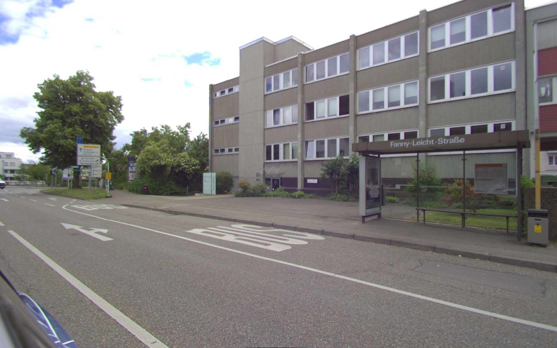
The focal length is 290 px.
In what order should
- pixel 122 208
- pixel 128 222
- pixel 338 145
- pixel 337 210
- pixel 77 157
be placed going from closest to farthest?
pixel 128 222 < pixel 337 210 < pixel 122 208 < pixel 338 145 < pixel 77 157

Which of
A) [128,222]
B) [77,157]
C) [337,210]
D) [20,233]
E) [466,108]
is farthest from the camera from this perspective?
[77,157]

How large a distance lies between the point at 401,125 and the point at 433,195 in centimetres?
552

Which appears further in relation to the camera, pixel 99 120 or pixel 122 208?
pixel 99 120

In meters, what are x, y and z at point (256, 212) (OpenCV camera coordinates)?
(-0.83, 1.80, 13.64)

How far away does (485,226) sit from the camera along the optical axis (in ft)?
29.2

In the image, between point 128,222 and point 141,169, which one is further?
point 141,169

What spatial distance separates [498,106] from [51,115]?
138ft

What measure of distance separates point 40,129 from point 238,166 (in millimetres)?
23566

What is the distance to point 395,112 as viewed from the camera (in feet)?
65.6

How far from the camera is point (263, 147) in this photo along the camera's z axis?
28.2m

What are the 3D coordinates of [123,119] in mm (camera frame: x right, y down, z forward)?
(-21233, -7283, 40654)

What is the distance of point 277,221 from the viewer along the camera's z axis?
11.1m

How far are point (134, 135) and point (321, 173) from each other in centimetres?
2277

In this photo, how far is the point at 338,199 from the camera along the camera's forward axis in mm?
19804

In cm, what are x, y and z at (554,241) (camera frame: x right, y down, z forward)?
(582, 139, 602)

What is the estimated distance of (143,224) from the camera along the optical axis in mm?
11623

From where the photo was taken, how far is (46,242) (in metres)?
7.84

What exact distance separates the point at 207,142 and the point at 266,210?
22327 mm

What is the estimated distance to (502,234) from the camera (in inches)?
310

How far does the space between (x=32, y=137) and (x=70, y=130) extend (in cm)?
436

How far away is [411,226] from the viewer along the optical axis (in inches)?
360
